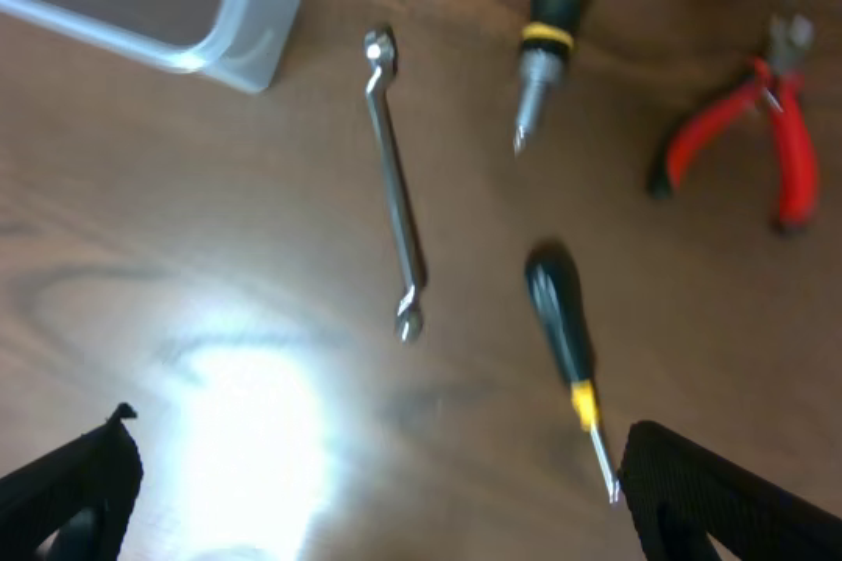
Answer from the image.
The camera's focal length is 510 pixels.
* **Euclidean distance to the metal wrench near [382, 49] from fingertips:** 23.5 cm
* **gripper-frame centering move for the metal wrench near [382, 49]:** 0.2 cm right; 7.1 cm up
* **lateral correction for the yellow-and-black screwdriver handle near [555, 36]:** right
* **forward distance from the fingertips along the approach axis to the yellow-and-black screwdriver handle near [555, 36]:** 19.6 cm
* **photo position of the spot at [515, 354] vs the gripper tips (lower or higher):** higher
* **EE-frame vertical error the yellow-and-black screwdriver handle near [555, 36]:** 7.7 cm up
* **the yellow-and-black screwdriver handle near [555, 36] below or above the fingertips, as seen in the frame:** above
